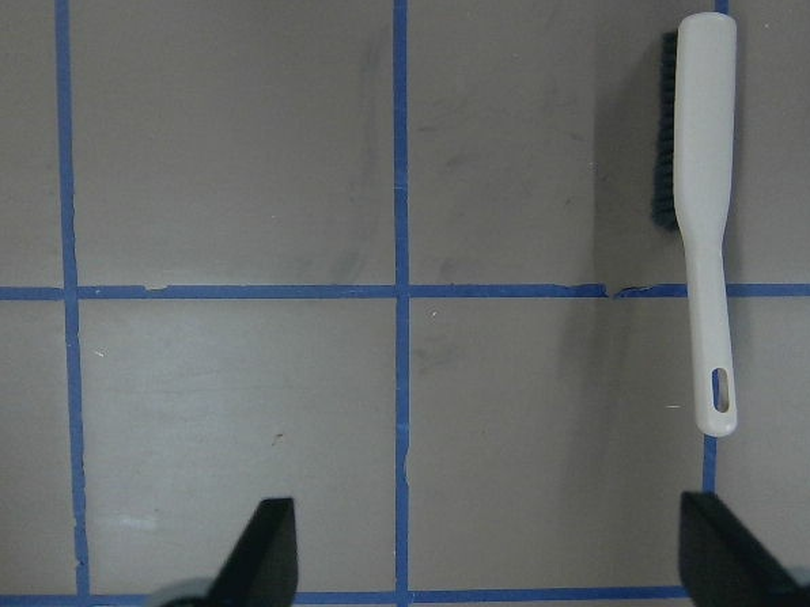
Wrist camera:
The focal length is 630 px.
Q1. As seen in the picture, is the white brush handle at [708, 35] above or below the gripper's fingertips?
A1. above

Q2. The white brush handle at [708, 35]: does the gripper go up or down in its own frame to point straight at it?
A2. up

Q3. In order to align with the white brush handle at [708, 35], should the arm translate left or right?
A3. right

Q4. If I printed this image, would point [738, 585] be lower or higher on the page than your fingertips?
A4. lower

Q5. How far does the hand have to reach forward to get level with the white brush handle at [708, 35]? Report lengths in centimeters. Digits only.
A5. 27.2

